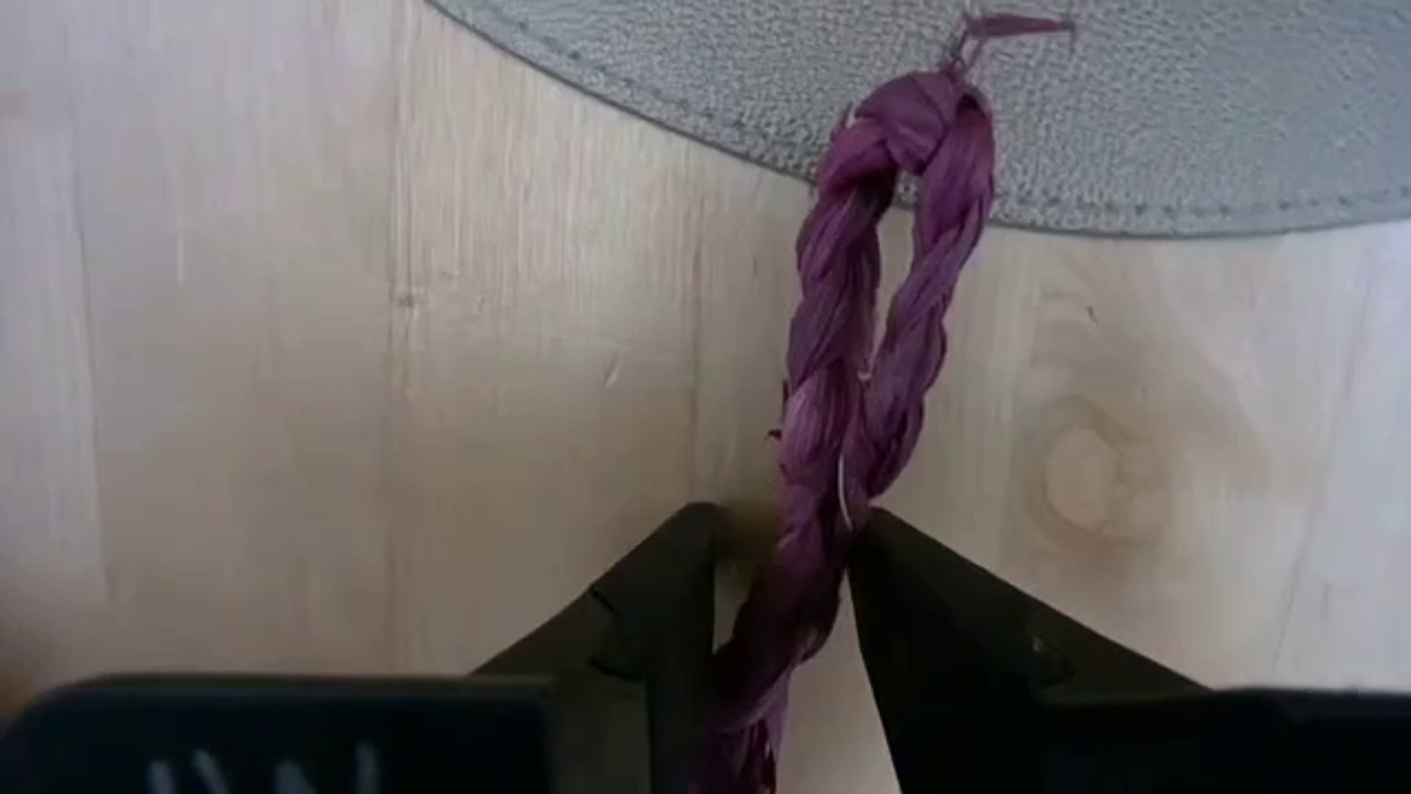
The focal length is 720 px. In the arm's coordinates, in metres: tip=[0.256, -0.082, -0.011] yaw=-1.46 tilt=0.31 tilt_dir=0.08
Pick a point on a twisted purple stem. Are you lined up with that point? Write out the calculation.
Twisted purple stem: at (849, 398)
Spot straight below the gripper: (778, 528)
Offset right in the image ~ 0.008 m
Offset up in the image ~ 0.020 m
Image right, in the arm's axes = (cos(yaw), sin(yaw)) = (cos(-1.46), sin(-1.46)) = (0.111, -0.994)
Image up, in the arm's axes = (-sin(yaw), cos(yaw)) = (0.994, 0.111)
Move = offset right * image right + offset up * image up = 0.008 * (0.111, -0.994) + 0.020 * (0.994, 0.111) = (0.021, -0.006) m
Goal = tip + move = (0.256, -0.082) + (0.021, -0.006) = (0.277, -0.088) m
Distance to move = sqrt(0.021**2 + (-0.006)**2) = 0.022 m
Lined up (within 0.02 m)? 0.022 >= 0.02, so no
